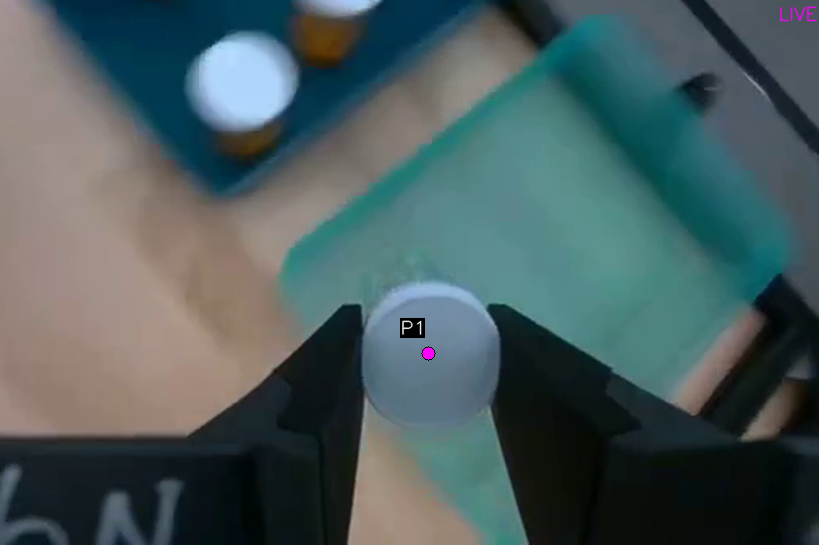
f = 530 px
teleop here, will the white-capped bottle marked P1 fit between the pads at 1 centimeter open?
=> no
